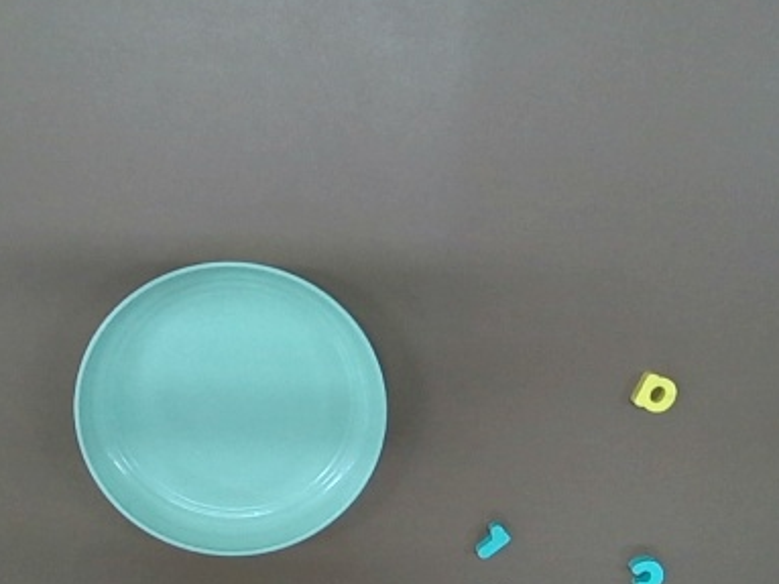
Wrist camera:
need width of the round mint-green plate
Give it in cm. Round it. 20 centimetres
